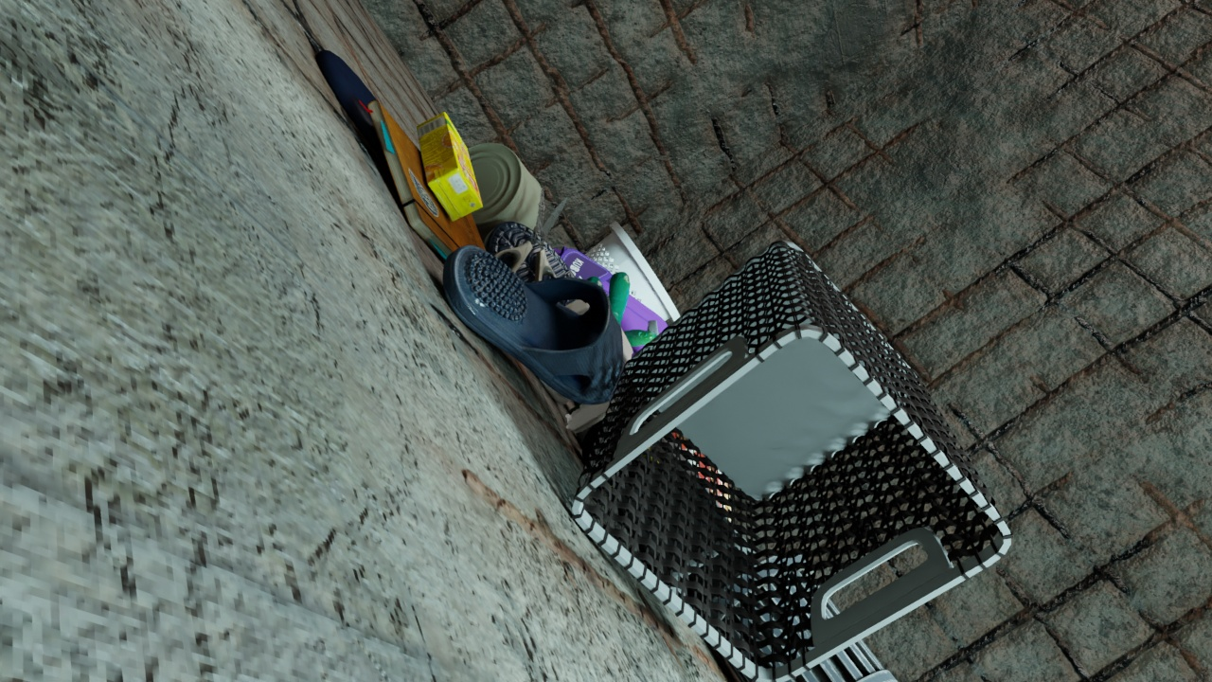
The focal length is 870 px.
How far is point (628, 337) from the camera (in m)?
1.054
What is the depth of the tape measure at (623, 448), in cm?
92.3
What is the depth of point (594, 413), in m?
0.928
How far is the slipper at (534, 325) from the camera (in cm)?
83.0
